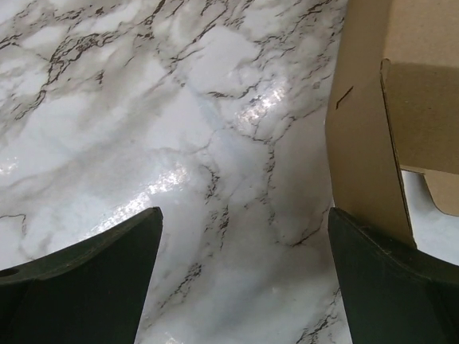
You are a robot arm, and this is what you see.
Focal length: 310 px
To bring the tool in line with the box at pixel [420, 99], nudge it right.
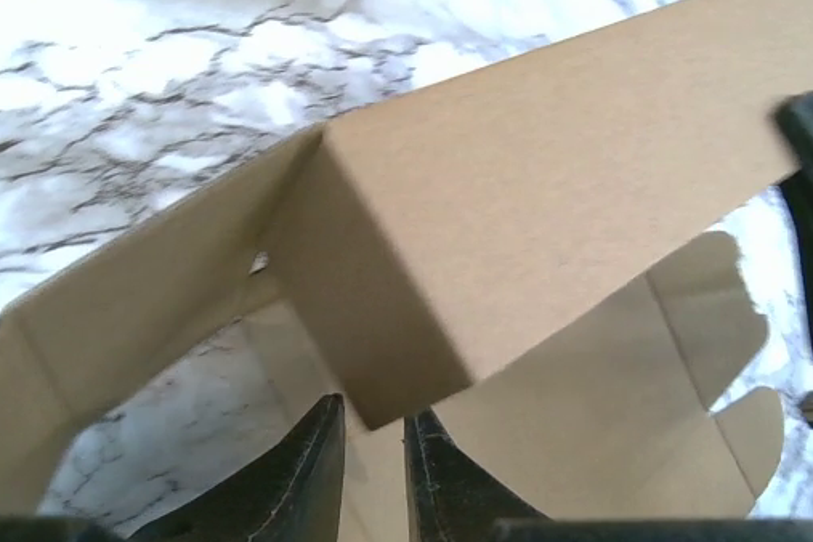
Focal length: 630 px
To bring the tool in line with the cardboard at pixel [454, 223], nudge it right.
